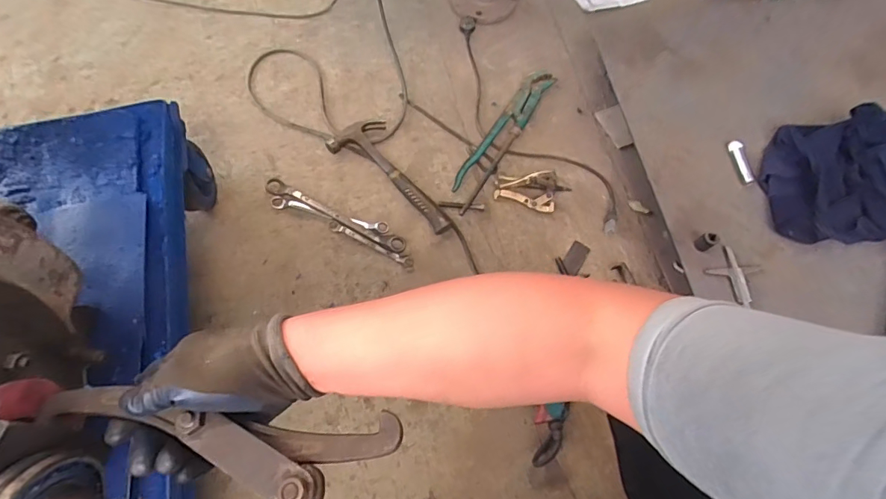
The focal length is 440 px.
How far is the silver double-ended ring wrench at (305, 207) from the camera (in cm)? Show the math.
Edges: (270, 201), (388, 230)
Actual span across the line of sight ~ 25.1 cm
Span in pixels = sqrt((388 - 270)**2 + (230 - 201)**2) = 122 px
Depth = focal length * actual span / span in pixels = 440 * 25.1 / 122 = 90.5 cm
